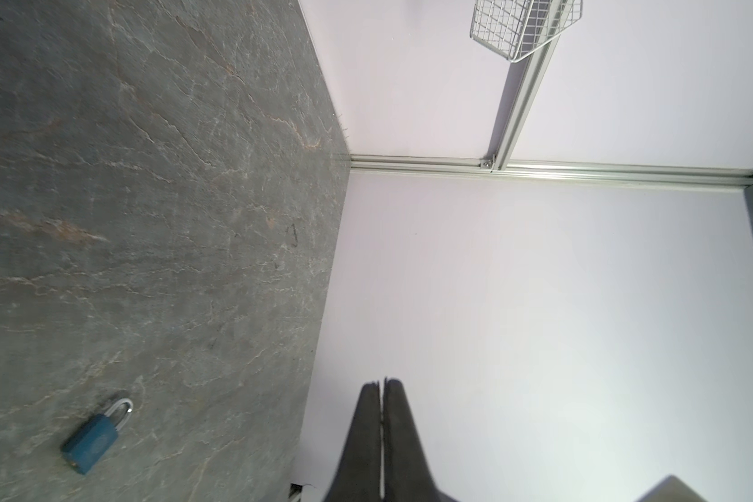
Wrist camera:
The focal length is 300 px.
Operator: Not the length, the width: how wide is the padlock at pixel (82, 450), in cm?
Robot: 2.2 cm
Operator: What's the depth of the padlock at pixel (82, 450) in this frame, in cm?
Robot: 19.9 cm
